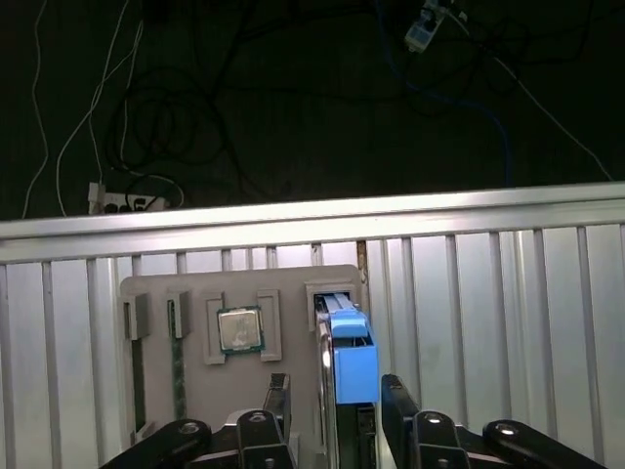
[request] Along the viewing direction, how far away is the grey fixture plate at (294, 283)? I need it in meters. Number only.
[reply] 0.333
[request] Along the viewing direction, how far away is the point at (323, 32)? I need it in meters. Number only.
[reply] 1.179
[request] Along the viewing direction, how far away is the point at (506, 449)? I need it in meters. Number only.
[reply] 0.099
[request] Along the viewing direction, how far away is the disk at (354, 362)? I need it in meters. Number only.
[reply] 0.181
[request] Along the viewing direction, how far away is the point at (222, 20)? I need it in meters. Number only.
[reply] 1.180
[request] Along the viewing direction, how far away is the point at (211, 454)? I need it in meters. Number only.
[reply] 0.097
